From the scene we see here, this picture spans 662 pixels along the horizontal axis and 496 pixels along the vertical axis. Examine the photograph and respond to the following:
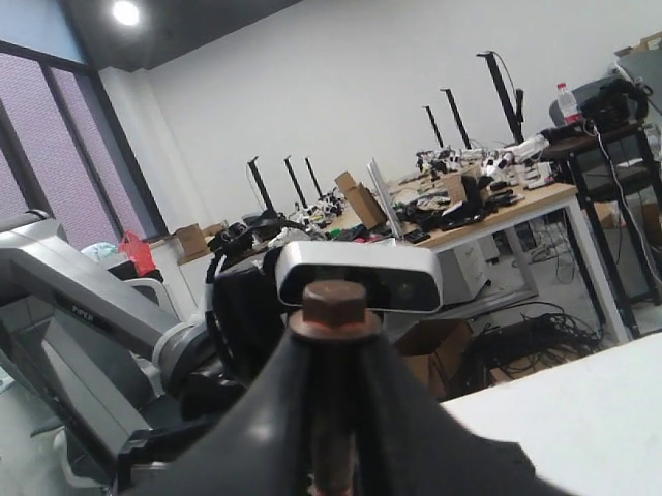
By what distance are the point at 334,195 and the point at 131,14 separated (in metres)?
2.714

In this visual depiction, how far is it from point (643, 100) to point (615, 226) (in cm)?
61.4

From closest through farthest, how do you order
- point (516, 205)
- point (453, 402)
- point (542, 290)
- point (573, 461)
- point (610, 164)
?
point (573, 461)
point (453, 402)
point (516, 205)
point (610, 164)
point (542, 290)

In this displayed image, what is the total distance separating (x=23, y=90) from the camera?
3840 millimetres

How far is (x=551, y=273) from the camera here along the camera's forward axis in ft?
9.722

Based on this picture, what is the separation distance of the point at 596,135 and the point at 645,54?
74.0 centimetres

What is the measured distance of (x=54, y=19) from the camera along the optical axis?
14.750ft

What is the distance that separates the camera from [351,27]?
4.508m

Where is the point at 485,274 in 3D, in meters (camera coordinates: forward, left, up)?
(3.306, -1.004, -0.327)

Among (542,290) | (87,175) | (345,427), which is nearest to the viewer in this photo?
(345,427)

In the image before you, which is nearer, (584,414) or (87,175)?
(584,414)

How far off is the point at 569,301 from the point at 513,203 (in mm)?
1024

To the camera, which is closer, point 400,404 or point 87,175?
point 400,404

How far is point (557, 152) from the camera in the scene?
1.880 m

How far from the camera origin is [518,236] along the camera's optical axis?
329.4cm

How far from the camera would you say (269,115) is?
473.0 cm

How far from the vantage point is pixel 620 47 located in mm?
4174

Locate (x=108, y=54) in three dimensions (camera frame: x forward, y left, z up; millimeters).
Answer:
(4829, 2116, 1611)

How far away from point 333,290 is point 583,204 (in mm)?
1969

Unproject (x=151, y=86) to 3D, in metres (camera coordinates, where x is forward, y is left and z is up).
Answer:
(4.862, 1.720, 1.319)

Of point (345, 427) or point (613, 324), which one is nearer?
point (345, 427)

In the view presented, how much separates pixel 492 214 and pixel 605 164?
1.810 ft

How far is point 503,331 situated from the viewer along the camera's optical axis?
6.897 ft
